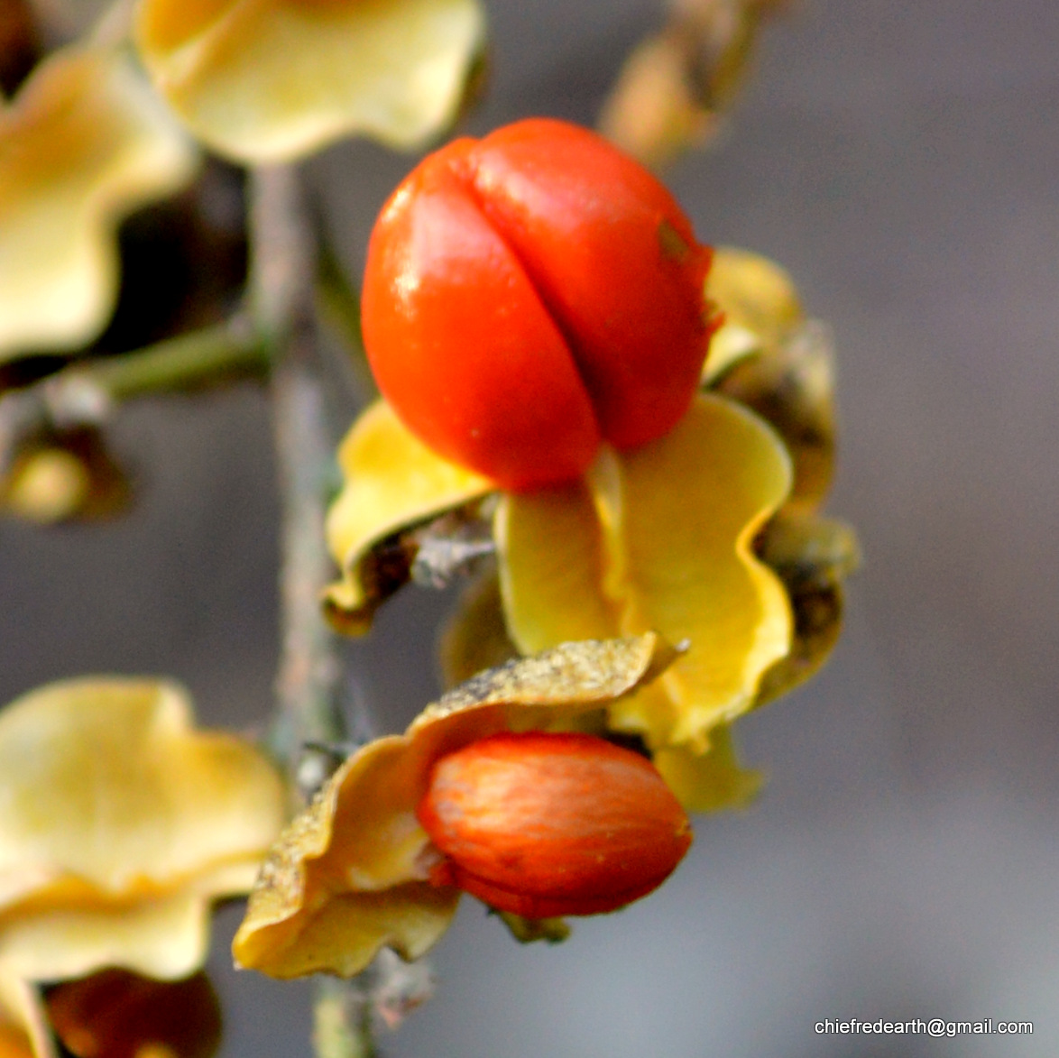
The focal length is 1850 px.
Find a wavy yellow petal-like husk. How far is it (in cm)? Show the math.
Position in the image: (382, 832)
Edge pixels: (242, 965), (651, 634)
Size in pixels = √((651 − 242)² + (965 − 634)²) = 526 px
True size ≈ 1.1 cm
Depth = focal length × true size / size in pixels = 1850 × 1.1 / 526 = 3.9 cm
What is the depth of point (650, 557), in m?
0.044
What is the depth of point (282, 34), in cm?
5.4
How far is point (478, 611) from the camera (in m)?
0.046
